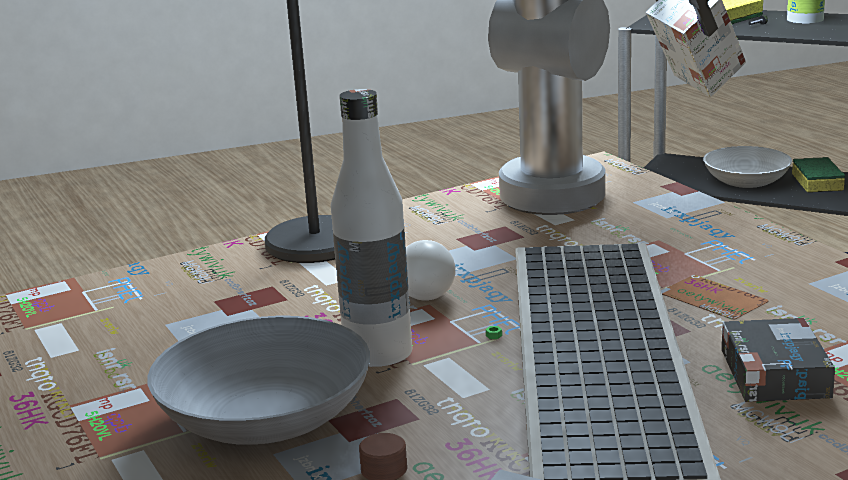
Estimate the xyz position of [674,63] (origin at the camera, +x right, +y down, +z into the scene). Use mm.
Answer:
(338, -238, 1695)

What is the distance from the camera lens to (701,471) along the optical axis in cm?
86.2

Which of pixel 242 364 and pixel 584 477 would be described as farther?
pixel 242 364

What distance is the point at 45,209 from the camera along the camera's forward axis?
146.57 inches

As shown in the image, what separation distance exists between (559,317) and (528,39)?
13.99 inches

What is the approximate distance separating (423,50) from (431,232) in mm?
2983

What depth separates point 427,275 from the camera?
115.3 cm

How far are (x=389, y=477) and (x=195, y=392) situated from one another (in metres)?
0.202

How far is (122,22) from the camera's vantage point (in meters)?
3.940

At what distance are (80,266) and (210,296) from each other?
7.178 ft

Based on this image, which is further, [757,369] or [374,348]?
[374,348]

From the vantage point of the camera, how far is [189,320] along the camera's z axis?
1.174 metres

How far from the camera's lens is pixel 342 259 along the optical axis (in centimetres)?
104.1

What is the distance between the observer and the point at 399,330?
1.064 metres

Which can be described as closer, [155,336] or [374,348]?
[374,348]

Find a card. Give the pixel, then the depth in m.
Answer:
(714,297), 1.154 m

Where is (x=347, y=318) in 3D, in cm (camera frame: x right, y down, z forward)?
(-6.5, 6.6, 106.1)

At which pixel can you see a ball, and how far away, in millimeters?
(429, 269), 1152 millimeters

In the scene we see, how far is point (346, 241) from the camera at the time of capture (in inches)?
40.54
